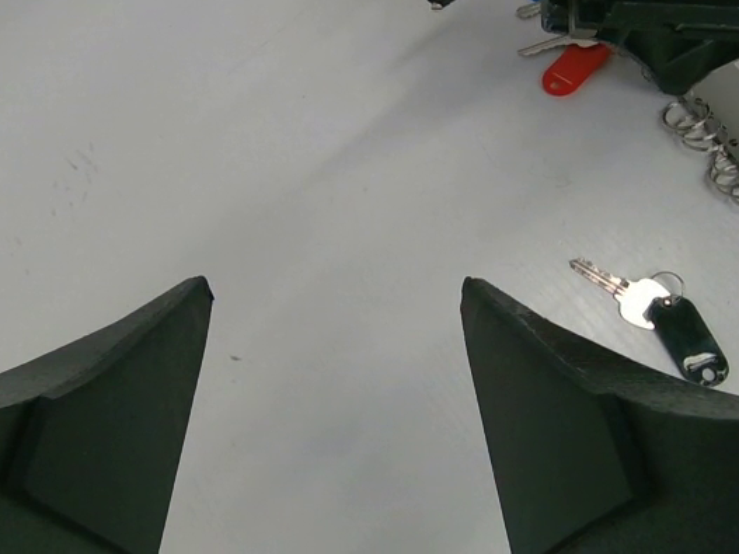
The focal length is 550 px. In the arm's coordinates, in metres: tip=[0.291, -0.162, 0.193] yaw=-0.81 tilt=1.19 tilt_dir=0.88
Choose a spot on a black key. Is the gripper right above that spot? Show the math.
Black key: at (680, 333)
Where the gripper would land: (426, 343)
Error right in the picture ≈ 0.131 m
Error up in the picture ≈ 0.001 m
Picture right, in the arm's axes = (cos(yaw), sin(yaw)) = (cos(-0.81), sin(-0.81)) = (0.689, -0.724)
Picture up, in the arm's axes = (-sin(yaw), cos(yaw)) = (0.724, 0.689)
Move = error right × picture right + error up × picture up = 0.131 × (0.689, -0.724) + 0.001 × (0.724, 0.689) = (0.091, -0.094) m
Goal = tip + move = (0.291, -0.162) + (0.091, -0.094) = (0.382, -0.256) m
Distance to move = √(0.091² + (-0.094)²) = 0.131 m
Lined up (within 0.02 m)? 0.131 ≥ 0.02, so no
